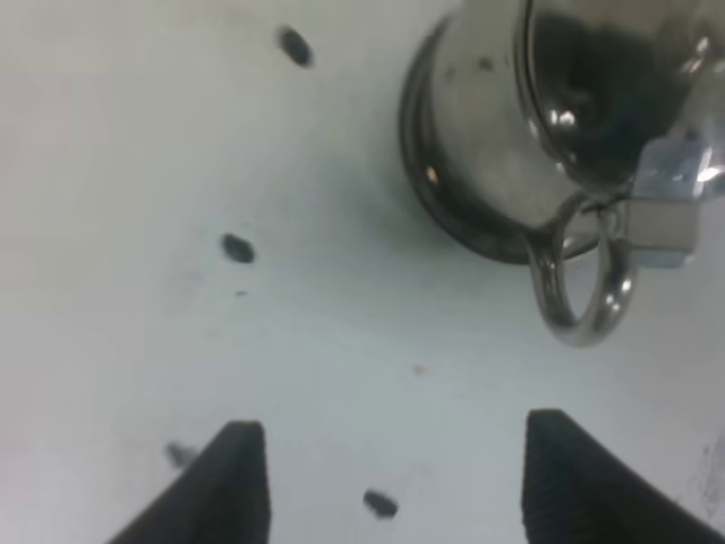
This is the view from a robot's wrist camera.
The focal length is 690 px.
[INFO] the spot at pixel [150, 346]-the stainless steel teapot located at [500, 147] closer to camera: the stainless steel teapot located at [500, 147]
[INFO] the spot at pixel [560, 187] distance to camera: 17.6 cm
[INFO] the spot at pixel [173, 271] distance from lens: 22.6 cm
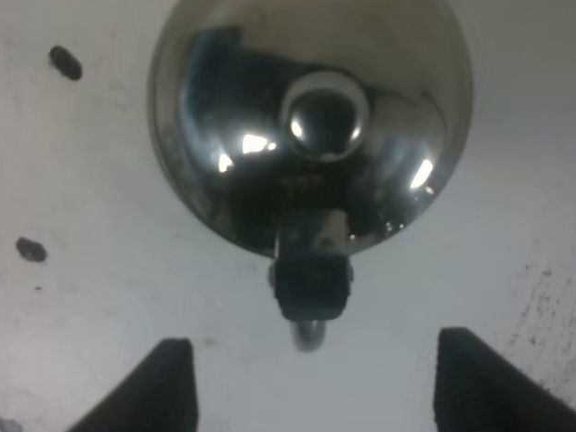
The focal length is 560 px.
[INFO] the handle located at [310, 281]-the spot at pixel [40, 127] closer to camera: the handle located at [310, 281]
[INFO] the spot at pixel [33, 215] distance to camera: 21.3 cm
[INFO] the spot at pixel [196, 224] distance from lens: 21.8 cm
